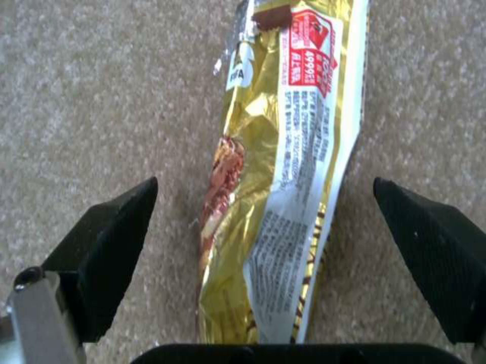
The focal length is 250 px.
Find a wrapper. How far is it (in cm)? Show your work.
Position in the image: (283, 166)
Endpoints: (213, 160), (342, 179)
Size in pixels = sqrt((342 - 213)**2 + (179 - 160)**2) = 130 px
Real size ~ 6.1 cm
Depth = focal length * real size / size in pixels = 250 * 6.1 / 130 = 11.7 cm
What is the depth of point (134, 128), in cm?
14.5
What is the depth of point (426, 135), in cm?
13.8
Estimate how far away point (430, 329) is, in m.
0.117
